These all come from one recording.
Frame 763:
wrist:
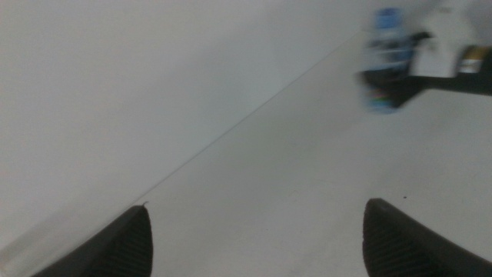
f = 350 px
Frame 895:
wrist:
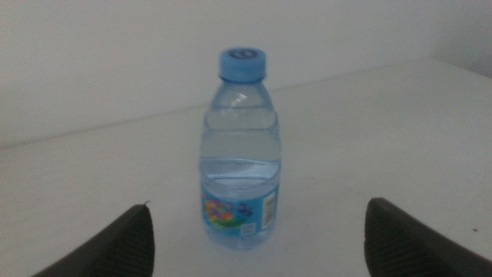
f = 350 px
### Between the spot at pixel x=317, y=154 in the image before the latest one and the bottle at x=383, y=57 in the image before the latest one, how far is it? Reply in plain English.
The distance from the bottle at x=383, y=57 in the image before the latest one to the spot at pixel x=317, y=154 in the image before the latest one is 7.4 inches.

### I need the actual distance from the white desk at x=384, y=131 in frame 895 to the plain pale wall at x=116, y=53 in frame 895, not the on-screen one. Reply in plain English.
A string stretched from the white desk at x=384, y=131 in frame 895 to the plain pale wall at x=116, y=53 in frame 895 would measure 14.0 inches.

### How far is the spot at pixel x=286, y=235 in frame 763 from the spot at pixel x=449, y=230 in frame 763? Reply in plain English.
The straight-line distance between the spot at pixel x=286, y=235 in frame 763 and the spot at pixel x=449, y=230 in frame 763 is 8.1 inches.

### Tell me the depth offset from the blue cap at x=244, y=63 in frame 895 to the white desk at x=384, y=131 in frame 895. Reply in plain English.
The extra depth of the white desk at x=384, y=131 in frame 895 over the blue cap at x=244, y=63 in frame 895 is 9.7 inches.

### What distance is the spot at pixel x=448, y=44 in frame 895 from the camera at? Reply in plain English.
The distance between the camera and the spot at pixel x=448, y=44 in frame 895 comes out to 27.9 inches.

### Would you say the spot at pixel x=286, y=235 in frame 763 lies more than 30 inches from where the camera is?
no

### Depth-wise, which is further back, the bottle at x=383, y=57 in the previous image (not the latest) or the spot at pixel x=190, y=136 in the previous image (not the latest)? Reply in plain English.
Of the bottle at x=383, y=57 in the previous image (not the latest) and the spot at pixel x=190, y=136 in the previous image (not the latest), the more distant from the viewpoint is the spot at pixel x=190, y=136 in the previous image (not the latest).

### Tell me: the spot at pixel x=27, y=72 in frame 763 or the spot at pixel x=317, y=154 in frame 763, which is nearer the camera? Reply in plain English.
Between the spot at pixel x=27, y=72 in frame 763 and the spot at pixel x=317, y=154 in frame 763, the one closer to the camera is the spot at pixel x=27, y=72 in frame 763.

